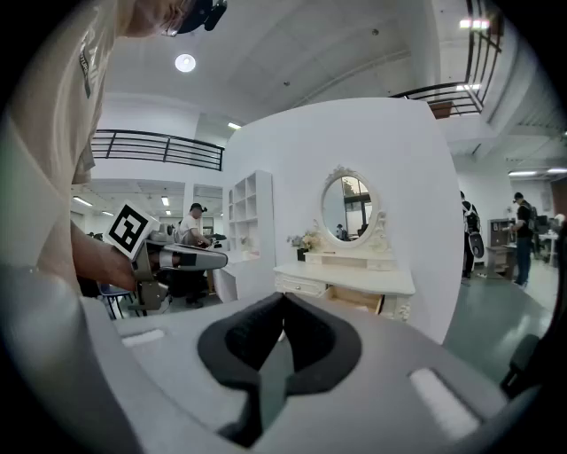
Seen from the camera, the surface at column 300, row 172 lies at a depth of 1.52 metres.
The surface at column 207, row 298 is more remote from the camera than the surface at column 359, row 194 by 0.89 metres.
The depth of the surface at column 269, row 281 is 1.76 metres.
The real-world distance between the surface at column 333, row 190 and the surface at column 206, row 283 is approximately 2.56 metres.
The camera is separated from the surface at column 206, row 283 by 2.16 metres.
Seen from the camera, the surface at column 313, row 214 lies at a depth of 1.40 metres.
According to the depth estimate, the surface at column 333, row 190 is 1.23 metres from the camera.
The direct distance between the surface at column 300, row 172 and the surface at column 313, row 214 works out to 0.53 metres.
